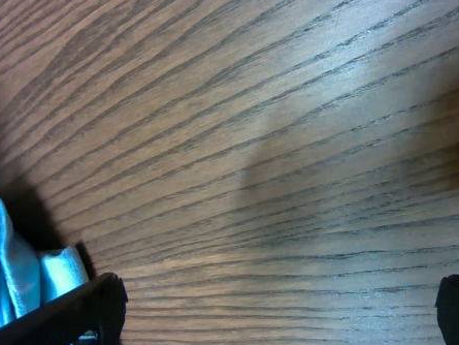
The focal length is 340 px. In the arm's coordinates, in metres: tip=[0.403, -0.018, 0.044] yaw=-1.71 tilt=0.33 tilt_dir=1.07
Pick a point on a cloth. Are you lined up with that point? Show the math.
Cloth: at (9, 278)
Where the gripper would land: (317, 216)
Offset right in the image ~ -0.160 m
Offset up in the image ~ -0.048 m
Image right, in the arm's axes = (cos(yaw), sin(yaw)) = (cos(-1.71), sin(-1.71)) = (-0.139, -0.990)
Image up, in the arm's axes = (-sin(yaw), cos(yaw)) = (0.990, -0.139)
Move = offset right * image right + offset up * image up = -0.160 * (-0.139, -0.990) + (-0.048) * (0.990, -0.139) = (-0.025, 0.165) m
New position = tip + move = (0.403, -0.018) + (-0.025, 0.165) = (0.378, 0.147) m
Length of the move = sqrt((-0.025)**2 + 0.165**2) = 0.167 m
Lined up (within 0.02 m)? 0.167 >= 0.02, so no
